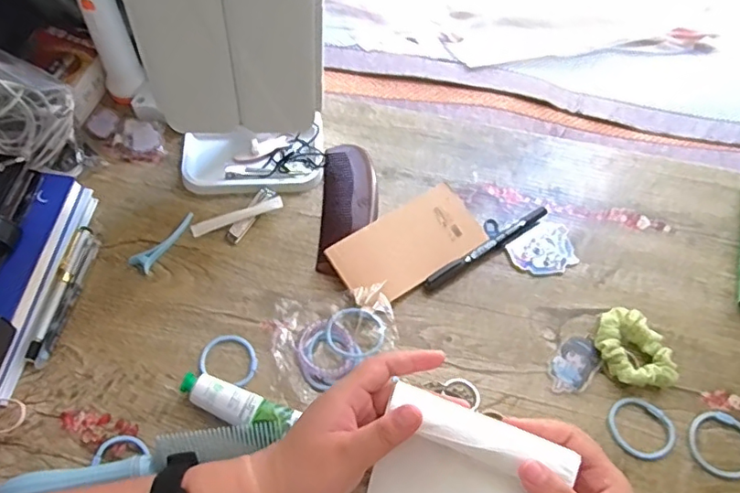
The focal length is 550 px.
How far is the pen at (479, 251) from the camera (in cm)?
50.6
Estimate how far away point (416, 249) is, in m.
0.497
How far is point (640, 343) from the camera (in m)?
0.447
